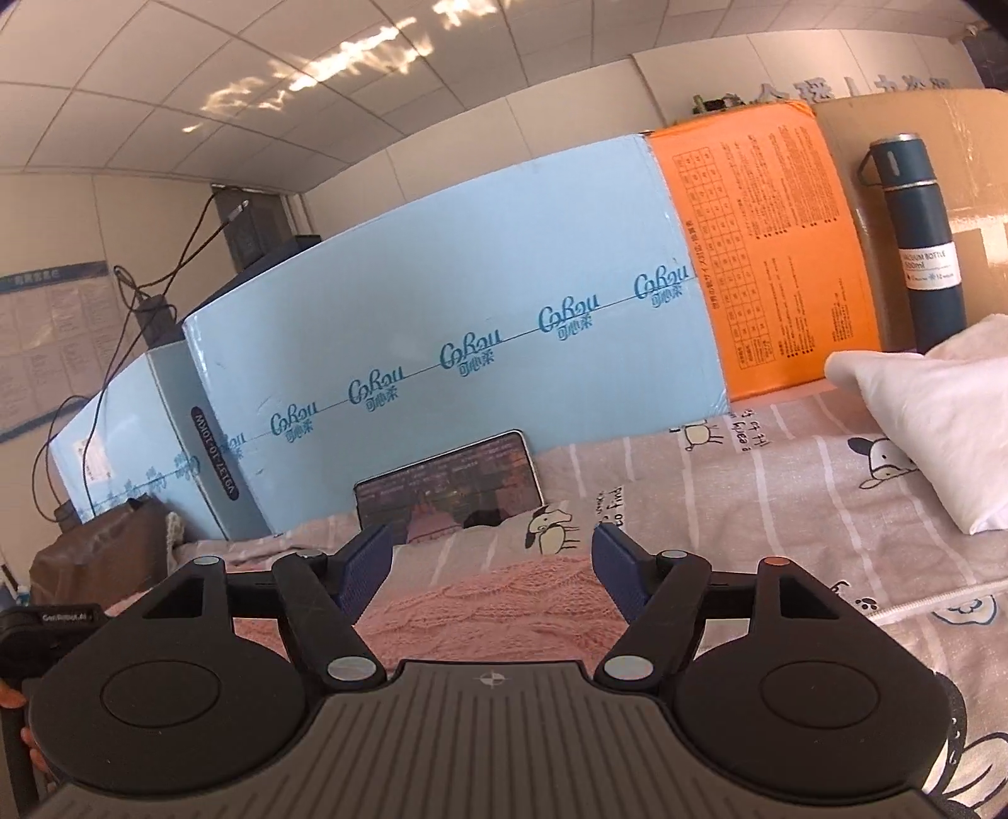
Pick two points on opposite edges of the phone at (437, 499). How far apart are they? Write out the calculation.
Physical span ~ 16.2 cm
Edges: (361, 525), (534, 467)
Span in the image = sqrt((534 - 361)**2 + (525 - 467)**2) = 182 px
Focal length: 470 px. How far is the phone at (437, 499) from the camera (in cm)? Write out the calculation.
Distance from the camera = focal length * physical span / span in the image = 470 * 16.2 / 182 = 41.8 cm
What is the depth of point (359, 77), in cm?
240.1
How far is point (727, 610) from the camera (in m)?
0.079
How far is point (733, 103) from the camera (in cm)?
276.6
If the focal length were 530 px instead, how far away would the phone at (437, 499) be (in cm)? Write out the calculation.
Distance from the camera = focal length * physical span / span in the image = 530 * 16.2 / 182 = 47.2 cm
